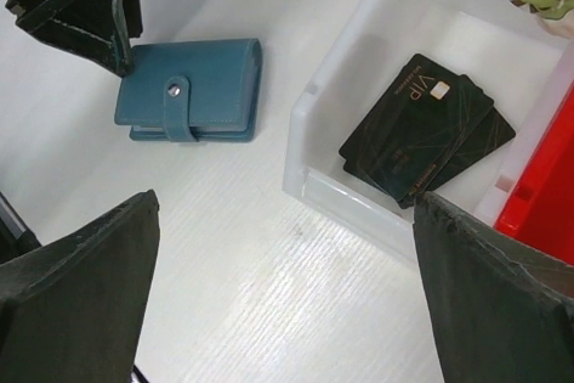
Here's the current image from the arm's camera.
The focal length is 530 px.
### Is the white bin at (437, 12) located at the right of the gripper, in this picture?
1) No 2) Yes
2

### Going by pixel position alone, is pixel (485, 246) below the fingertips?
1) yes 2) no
1

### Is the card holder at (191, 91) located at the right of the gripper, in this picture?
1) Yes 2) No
2

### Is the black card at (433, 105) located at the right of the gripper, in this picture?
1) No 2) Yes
2

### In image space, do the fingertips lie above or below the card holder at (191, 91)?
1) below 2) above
1

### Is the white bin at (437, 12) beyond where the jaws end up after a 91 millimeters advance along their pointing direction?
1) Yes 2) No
1

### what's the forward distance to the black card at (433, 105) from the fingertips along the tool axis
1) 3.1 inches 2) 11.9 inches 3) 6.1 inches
3

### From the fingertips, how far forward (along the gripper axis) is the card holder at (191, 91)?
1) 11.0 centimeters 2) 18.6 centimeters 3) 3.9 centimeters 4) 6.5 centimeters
2

